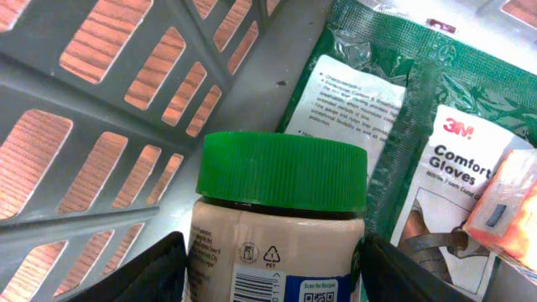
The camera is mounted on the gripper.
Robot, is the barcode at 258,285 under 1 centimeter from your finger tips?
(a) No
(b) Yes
a
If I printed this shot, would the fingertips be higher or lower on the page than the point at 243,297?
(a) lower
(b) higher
b
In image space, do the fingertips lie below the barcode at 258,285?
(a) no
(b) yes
a
